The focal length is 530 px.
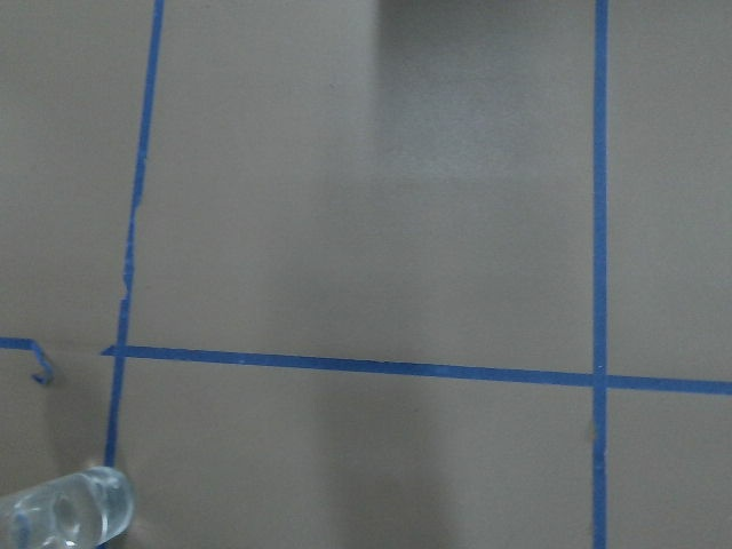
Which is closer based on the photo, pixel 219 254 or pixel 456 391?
pixel 456 391

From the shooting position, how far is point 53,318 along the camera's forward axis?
479 millimetres

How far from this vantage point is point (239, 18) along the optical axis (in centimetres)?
49.0

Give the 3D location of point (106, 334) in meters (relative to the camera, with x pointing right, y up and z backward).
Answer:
(-0.232, -0.055, -0.470)

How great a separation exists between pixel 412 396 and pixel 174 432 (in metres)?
0.206

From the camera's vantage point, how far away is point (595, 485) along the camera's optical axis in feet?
1.321

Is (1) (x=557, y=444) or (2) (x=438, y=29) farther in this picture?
(2) (x=438, y=29)

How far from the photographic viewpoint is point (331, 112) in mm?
467

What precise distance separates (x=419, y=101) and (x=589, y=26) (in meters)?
0.155

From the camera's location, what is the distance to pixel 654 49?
43.6cm

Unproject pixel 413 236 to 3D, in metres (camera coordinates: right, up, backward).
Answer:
(0.039, 0.031, -0.444)

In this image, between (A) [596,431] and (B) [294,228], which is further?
(B) [294,228]

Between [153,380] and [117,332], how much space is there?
5.5 centimetres

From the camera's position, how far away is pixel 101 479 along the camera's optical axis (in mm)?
430

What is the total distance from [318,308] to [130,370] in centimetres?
17.5

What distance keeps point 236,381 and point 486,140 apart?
0.965 feet

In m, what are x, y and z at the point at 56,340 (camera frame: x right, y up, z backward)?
(-0.280, -0.061, -0.476)

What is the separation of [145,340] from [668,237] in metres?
0.444

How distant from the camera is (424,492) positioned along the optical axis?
0.419 meters

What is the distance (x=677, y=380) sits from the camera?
40.4 cm

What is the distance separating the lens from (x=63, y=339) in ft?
1.560
